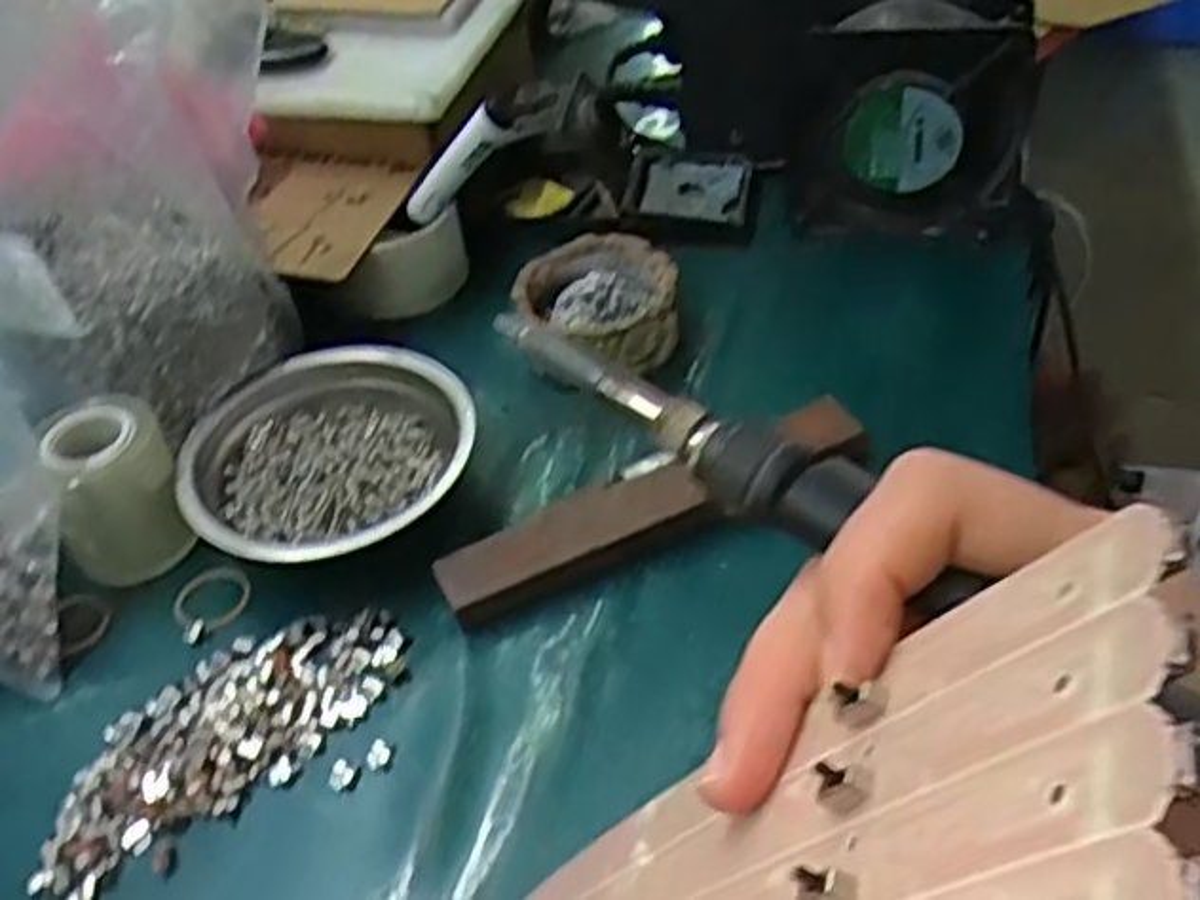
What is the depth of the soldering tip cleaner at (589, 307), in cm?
58.4
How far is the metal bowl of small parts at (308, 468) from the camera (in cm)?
51.5
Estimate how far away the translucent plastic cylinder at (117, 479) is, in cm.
49.6
